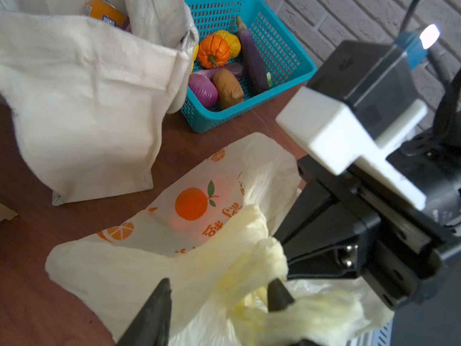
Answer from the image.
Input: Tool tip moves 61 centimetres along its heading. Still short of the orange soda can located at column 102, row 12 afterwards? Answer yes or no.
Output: no
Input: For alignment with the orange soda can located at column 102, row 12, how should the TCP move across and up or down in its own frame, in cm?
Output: 17.4 centimetres left; 14.4 centimetres up
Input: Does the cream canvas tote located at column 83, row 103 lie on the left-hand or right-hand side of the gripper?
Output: left
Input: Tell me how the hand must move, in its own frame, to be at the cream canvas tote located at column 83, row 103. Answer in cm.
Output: 11.3 centimetres left; 5.5 centimetres up; 11.9 centimetres forward
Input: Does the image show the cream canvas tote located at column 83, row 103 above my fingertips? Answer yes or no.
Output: yes
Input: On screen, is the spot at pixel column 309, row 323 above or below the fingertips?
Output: below
